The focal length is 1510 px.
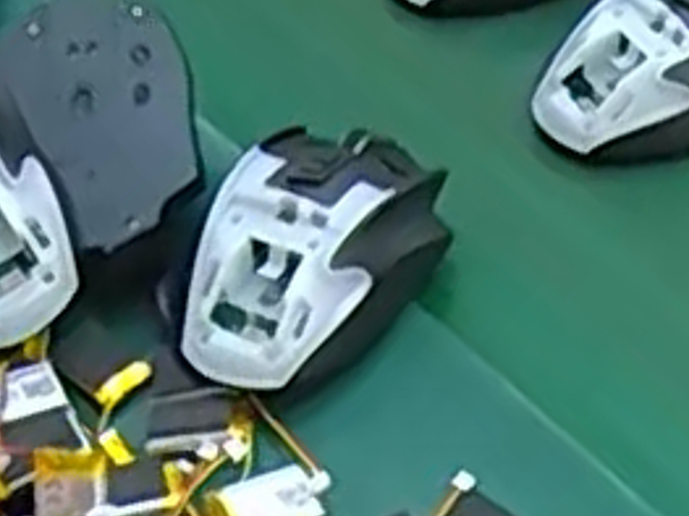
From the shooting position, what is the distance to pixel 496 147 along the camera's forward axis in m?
0.578

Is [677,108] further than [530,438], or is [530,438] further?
[677,108]

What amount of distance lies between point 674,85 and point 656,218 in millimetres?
50

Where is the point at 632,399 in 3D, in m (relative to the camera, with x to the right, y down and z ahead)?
(0.093, 0.046, 0.485)

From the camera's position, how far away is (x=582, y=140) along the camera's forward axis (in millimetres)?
560

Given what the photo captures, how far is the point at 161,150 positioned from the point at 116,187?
0.068 ft

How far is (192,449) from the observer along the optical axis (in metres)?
0.474

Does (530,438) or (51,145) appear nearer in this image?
(530,438)

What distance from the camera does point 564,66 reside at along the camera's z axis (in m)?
0.576

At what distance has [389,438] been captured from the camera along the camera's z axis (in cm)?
47.0

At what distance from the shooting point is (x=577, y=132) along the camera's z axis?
56.2 cm

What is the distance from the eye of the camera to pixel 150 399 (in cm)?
49.2

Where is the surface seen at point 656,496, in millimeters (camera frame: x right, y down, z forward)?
(93, 71, 451)

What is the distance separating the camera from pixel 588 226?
54.6cm

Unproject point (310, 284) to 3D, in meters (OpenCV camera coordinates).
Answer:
(-0.011, 0.008, 0.482)

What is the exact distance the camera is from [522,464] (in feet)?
1.514

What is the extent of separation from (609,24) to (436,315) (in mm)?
142

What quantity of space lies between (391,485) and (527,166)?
162 mm

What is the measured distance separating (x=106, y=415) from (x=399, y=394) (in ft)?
0.310

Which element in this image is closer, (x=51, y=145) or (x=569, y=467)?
(x=569, y=467)

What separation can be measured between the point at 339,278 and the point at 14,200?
0.353ft
